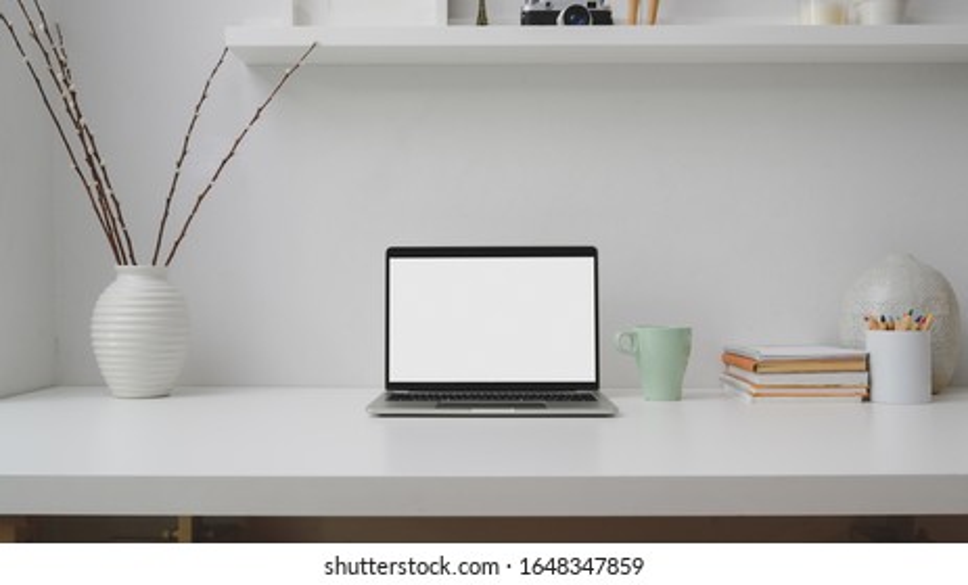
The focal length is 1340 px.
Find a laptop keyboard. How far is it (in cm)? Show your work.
Location: (492, 398)
Edge pixels: (387, 398), (596, 395)
Apparent size = √((596 − 387)² + (398 − 395)²) = 209 px
Actual size ≈ 29.2 cm
Distance from the camera = focal length × actual size / apparent size = 1340 × 29.2 / 209 = 187.2 cm
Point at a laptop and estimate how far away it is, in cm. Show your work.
Location: (492, 333)
Edge pixels: (387, 333), (596, 333)
Apparent size = 596 − 387 = 209 px
Actual size ≈ 30.0 cm
Distance from the camera = focal length × actual size / apparent size = 1340 × 30.0 / 209 = 192.3 cm
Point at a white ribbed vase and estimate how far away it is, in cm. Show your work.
Location: (141, 333)
Edge pixels: (139, 398), (141, 266)
Apparent size = √((141 − 139)² + (398 − 266)²) = 132 px
Actual size ≈ 18.7 cm
Distance from the camera = focal length × actual size / apparent size = 1340 × 18.7 / 132 = 189.8 cm
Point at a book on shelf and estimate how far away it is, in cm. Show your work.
Location: (795, 358)
Edge pixels: (722, 358), (866, 360)
Apparent size = √((866 − 722)² + (360 − 358)²) = 144 px
Actual size ≈ 20.1 cm
Distance from the camera = focal length × actual size / apparent size = 1340 × 20.1 / 144 = 187.0 cm
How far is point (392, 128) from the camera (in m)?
2.07
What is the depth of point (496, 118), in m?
2.07
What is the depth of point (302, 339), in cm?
207.2
